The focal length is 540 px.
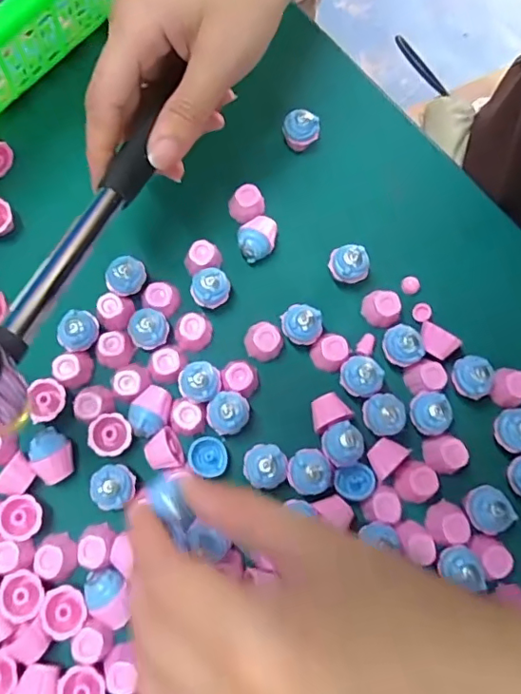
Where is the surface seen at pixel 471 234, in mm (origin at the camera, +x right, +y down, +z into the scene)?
(124, -69, 322)

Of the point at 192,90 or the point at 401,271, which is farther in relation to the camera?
the point at 401,271

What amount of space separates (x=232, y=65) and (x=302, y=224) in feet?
0.35

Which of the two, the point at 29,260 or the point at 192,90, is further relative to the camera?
the point at 29,260

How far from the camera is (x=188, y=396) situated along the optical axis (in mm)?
269

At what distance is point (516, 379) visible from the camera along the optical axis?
28.7cm

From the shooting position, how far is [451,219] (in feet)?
1.06

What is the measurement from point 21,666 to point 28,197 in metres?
0.23

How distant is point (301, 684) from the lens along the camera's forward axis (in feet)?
0.49

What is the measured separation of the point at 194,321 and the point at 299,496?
99mm

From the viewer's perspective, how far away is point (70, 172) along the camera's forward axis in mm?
311

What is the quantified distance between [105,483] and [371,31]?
4.209 feet

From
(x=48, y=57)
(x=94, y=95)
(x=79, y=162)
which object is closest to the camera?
(x=94, y=95)

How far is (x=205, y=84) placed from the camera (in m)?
0.22

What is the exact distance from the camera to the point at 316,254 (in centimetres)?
30.7

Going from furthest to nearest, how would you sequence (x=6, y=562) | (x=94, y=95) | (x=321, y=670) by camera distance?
(x=6, y=562), (x=94, y=95), (x=321, y=670)

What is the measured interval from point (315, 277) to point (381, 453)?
100 millimetres

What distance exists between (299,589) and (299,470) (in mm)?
101

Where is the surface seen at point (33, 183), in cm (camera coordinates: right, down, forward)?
(-13.5, -9.8, 29.9)

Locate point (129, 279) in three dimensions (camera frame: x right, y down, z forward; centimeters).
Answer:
(-6.8, -3.6, 27.0)

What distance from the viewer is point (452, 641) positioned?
0.17 m

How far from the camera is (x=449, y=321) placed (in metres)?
0.32

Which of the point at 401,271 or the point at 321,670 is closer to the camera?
the point at 321,670
